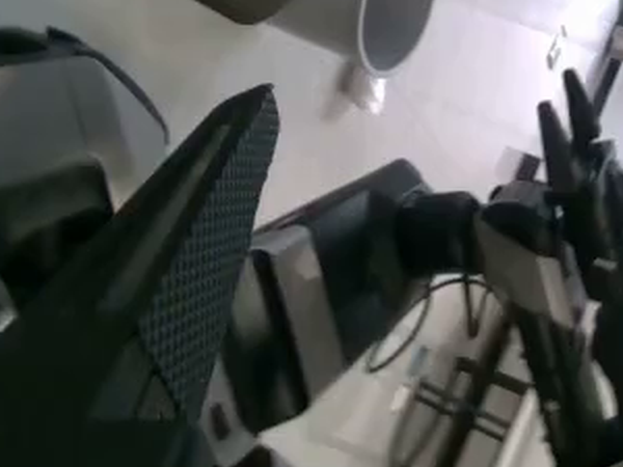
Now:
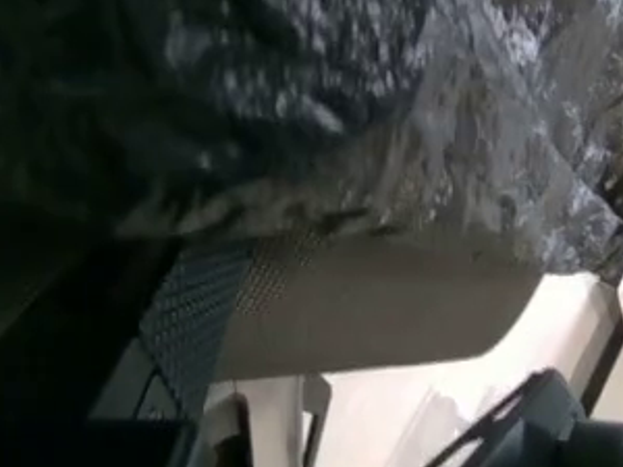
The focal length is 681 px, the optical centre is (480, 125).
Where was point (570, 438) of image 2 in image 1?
[413, 206]
